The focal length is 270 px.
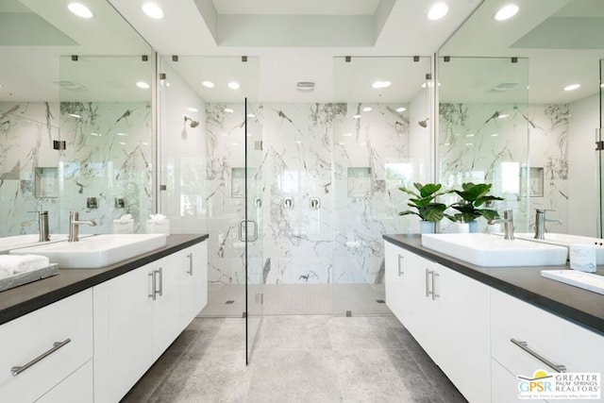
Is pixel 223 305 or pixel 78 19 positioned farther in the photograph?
pixel 223 305

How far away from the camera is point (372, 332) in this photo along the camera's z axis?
2.40m

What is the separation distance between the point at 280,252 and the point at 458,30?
3073 mm

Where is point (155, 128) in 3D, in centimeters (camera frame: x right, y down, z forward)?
(-143, -71, 260)

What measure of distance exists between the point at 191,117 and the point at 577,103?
3275 mm

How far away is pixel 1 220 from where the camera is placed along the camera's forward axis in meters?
1.19

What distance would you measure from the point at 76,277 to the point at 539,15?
266 cm

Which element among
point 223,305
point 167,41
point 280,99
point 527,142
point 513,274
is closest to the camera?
point 513,274

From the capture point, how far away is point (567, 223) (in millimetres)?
1336

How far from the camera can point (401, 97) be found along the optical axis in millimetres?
3189

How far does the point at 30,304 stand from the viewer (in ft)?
2.75

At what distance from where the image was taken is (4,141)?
1.20 metres

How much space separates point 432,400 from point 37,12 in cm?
305

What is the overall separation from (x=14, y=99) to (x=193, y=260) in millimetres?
1446

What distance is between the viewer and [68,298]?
0.99 metres

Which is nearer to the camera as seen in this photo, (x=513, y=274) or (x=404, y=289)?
(x=513, y=274)

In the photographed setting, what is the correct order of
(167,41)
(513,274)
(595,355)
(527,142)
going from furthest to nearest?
1. (167,41)
2. (527,142)
3. (513,274)
4. (595,355)

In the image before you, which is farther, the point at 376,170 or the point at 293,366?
the point at 376,170

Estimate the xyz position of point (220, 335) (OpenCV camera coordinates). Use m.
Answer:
(-0.72, 1.19, 2.36)

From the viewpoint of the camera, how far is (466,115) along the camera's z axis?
2.28 metres

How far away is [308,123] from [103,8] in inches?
94.0

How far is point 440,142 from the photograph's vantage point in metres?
2.59

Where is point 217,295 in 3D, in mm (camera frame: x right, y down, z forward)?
(-973, 1087, 3072)
